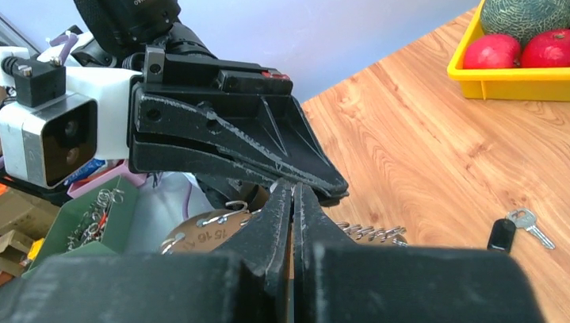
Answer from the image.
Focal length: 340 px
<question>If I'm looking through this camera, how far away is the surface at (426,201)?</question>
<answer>445 mm</answer>
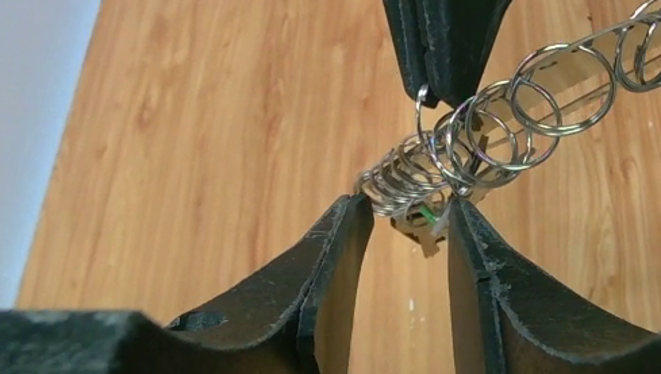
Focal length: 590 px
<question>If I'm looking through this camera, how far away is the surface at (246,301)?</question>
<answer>85 mm</answer>
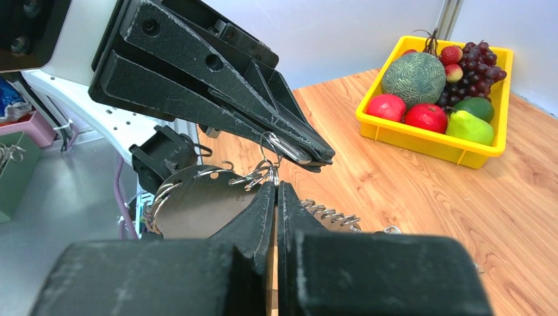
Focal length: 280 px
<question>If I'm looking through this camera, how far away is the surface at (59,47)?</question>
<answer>133 mm</answer>
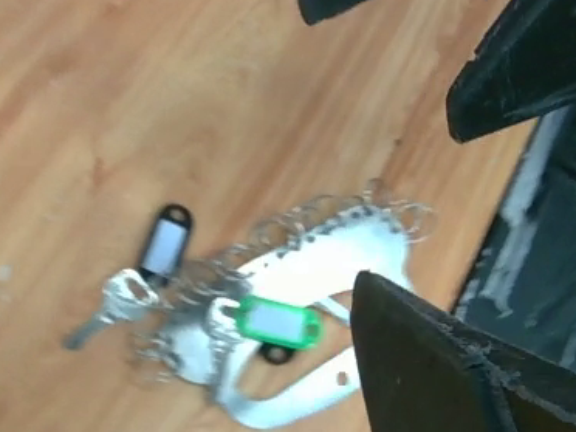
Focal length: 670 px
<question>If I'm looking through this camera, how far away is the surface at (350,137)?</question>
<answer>414 mm</answer>
